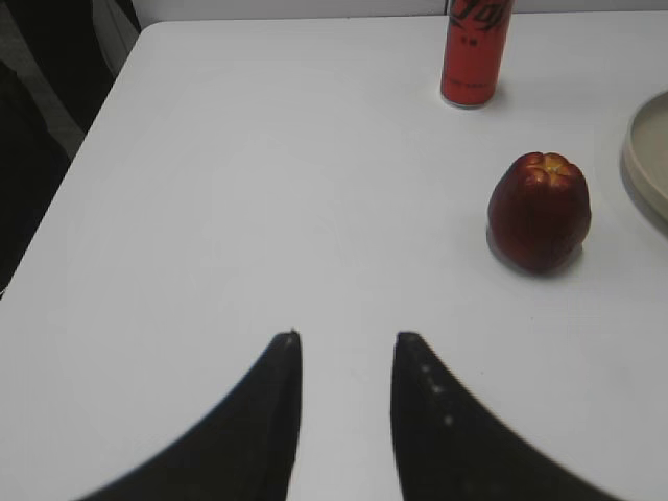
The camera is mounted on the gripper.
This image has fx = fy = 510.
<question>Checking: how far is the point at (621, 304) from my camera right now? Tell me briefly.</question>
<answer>Close to 0.365 m.</answer>
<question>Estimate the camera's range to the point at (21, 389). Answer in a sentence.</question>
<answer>The depth is 0.334 m.</answer>
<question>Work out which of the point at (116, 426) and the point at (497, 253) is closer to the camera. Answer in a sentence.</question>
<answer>The point at (116, 426) is closer.</answer>
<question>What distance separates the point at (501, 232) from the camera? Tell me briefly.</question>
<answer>Maybe 0.366 m.</answer>
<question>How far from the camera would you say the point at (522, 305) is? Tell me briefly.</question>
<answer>Maybe 0.365 m.</answer>
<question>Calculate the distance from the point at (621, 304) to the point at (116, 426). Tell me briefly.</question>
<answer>About 0.346 m, straight-line.</answer>
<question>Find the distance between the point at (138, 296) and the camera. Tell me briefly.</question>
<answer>Maybe 0.375 m.</answer>
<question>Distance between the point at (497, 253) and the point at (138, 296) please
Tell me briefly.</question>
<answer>Around 0.269 m, point to point.</answer>
